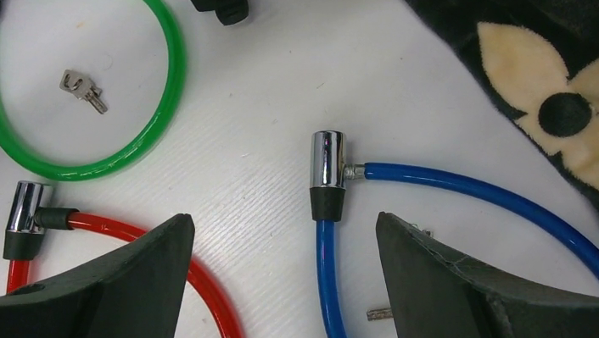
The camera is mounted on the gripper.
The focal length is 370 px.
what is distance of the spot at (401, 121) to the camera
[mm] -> About 267mm
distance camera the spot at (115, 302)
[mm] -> About 80mm
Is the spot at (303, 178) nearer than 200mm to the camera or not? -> No
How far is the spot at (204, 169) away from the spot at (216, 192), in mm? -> About 21mm
